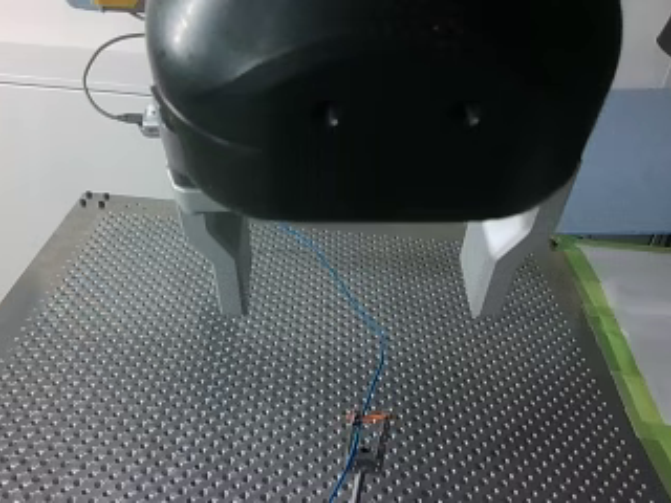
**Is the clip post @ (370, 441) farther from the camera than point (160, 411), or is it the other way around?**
point (160, 411)

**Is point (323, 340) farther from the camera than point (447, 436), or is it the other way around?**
point (323, 340)

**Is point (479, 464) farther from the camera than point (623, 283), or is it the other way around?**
point (623, 283)

